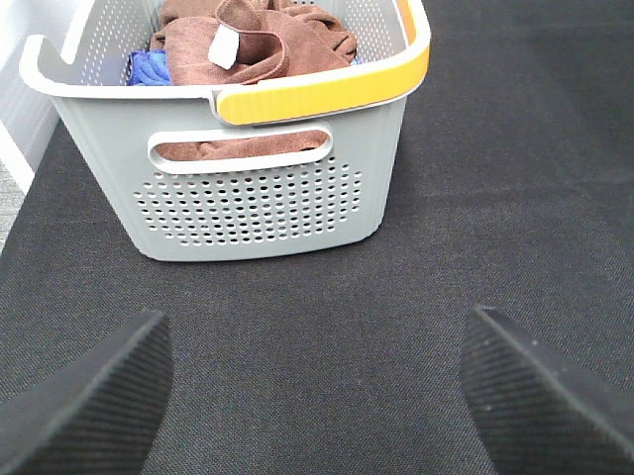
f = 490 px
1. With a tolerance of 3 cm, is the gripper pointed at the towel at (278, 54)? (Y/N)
N.
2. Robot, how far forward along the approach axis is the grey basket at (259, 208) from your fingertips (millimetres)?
249
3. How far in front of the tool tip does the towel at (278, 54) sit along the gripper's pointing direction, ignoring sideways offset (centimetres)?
35.8
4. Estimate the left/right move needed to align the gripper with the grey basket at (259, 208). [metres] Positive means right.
-0.039
